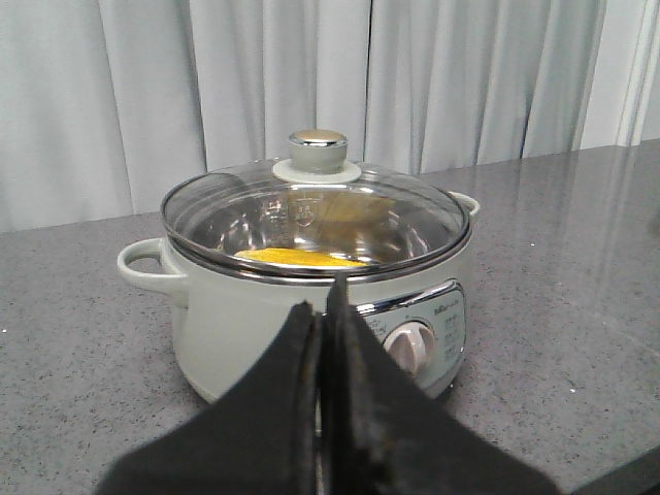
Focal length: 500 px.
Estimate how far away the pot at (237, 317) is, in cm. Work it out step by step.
True size: about 24.3 cm
Opposite edges: (119, 268), (470, 260)
Size in the image = sqrt((470 - 119)^2 + (268 - 260)^2) = 351 px
Depth = focal length * true size / size in the image = 500 * 24.3 / 351 = 34.6 cm
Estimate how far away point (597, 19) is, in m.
1.05
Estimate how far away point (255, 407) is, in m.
0.07
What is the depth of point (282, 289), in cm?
30.5
